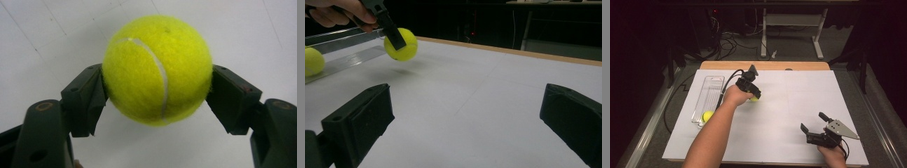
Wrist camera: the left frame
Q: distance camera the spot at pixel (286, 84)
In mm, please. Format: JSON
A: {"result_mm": 200}
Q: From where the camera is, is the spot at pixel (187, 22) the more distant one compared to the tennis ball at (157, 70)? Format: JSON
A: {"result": true}
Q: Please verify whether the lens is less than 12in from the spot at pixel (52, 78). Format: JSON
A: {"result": true}
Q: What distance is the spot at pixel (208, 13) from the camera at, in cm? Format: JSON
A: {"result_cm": 16.8}
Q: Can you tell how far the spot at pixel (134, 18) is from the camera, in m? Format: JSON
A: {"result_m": 0.153}
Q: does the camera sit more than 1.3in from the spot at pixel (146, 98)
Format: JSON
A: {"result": true}
